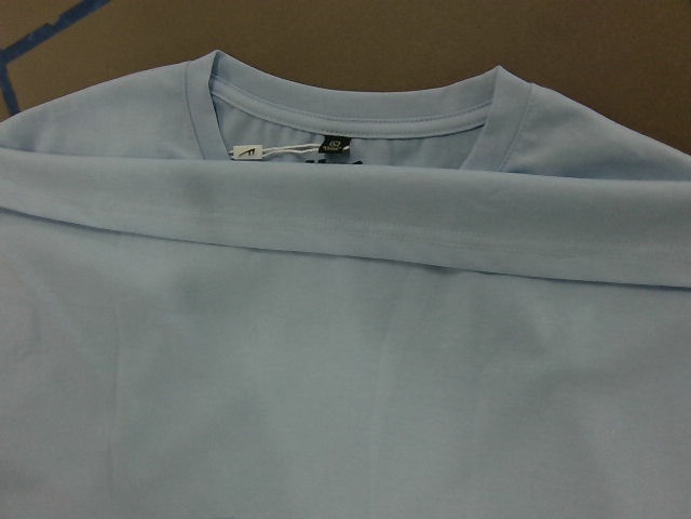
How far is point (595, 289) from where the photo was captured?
250 mm

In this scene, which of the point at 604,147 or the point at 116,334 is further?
the point at 116,334

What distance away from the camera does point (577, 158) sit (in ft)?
0.81

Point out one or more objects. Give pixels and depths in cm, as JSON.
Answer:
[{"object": "dark label", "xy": [335, 146], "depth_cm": 27.9}]

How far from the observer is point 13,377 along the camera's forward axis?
34.5 centimetres

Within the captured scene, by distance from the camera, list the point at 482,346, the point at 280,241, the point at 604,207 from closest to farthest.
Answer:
the point at 604,207
the point at 482,346
the point at 280,241

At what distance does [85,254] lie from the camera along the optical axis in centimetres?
32.4

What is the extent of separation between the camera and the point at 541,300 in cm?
25.5

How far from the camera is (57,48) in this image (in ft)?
1.05

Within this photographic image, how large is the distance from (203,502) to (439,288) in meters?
0.20

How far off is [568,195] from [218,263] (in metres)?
0.20

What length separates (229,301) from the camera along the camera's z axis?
11.70 inches

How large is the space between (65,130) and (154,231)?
9.2 centimetres

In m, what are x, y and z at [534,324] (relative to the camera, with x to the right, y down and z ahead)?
(0.096, 0.034, 0.256)

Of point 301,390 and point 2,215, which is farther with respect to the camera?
point 2,215

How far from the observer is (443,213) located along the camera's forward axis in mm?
261

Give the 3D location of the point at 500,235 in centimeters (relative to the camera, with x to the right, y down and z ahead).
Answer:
(7.9, -1.2, 25.6)

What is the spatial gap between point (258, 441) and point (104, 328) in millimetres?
125
